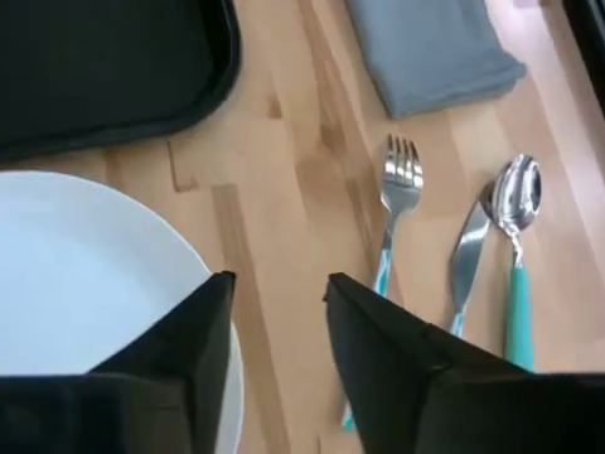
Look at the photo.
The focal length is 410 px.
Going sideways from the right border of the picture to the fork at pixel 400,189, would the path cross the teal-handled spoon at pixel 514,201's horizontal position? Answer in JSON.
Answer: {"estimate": "yes"}
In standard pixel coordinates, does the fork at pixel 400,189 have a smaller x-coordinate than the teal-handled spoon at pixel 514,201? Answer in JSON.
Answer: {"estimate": "yes"}
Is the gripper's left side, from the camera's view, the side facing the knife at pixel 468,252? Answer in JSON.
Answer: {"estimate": "no"}
